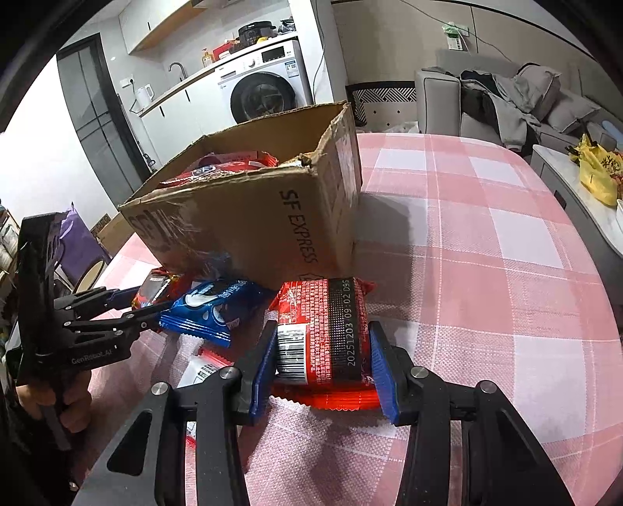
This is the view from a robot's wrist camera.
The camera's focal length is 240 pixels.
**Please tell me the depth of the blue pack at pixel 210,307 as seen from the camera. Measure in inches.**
6.3 in.

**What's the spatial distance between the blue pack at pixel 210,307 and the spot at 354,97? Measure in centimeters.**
224.9 cm.

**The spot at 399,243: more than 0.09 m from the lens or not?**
Yep.

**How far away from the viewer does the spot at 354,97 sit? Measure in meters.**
1.728 m.

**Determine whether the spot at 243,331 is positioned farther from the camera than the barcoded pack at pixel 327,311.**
Yep.

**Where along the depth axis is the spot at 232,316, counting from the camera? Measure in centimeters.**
17.2 cm.

